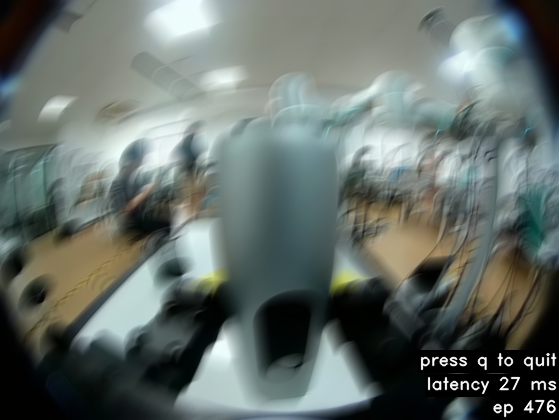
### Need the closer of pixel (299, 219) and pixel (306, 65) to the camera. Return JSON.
{"estimate": "pixel (299, 219)"}

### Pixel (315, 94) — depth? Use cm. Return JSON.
{"estimate_cm": 352.3}

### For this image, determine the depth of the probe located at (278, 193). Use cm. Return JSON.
{"estimate_cm": 6.4}

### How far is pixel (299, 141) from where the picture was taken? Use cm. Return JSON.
{"estimate_cm": 6.3}

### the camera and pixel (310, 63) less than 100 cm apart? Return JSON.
{"estimate": false}

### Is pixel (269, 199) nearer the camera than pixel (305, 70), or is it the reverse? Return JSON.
{"estimate": "pixel (269, 199)"}

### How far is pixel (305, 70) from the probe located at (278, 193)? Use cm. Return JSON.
{"estimate_cm": 344.5}

